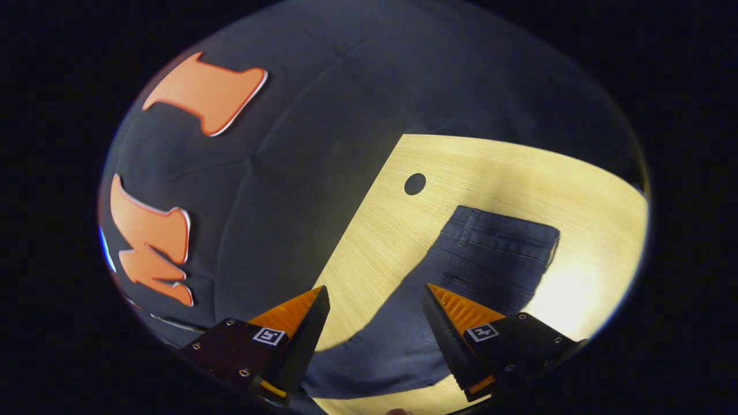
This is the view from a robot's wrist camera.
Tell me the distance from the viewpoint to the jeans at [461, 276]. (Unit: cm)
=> 23.1
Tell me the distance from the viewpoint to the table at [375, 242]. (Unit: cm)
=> 41.5
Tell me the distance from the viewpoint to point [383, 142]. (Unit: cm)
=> 47.6
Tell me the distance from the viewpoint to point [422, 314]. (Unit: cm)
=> 24.6
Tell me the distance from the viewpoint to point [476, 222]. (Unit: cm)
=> 24.9
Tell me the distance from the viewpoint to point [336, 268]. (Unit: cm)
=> 48.5
